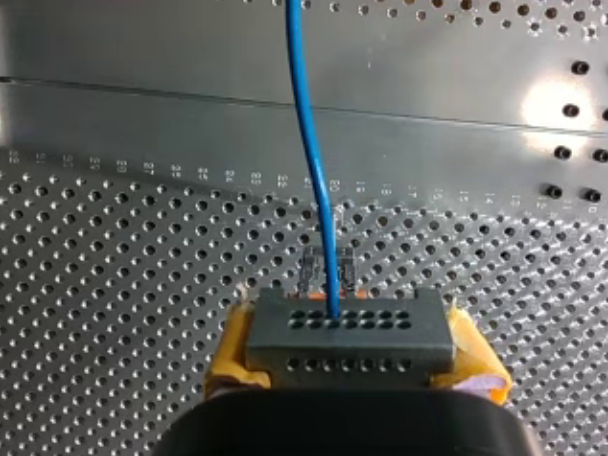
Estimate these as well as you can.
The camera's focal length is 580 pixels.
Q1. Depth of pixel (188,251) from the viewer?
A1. Its depth is about 46.0 cm.

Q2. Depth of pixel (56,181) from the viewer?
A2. Its depth is about 45.3 cm.

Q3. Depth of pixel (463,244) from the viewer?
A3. Its depth is about 44.8 cm.

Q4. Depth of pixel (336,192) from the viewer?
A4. Its depth is about 44.1 cm.

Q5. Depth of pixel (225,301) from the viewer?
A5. Its depth is about 47.1 cm.

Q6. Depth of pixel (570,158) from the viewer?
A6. Its depth is about 42.4 cm.

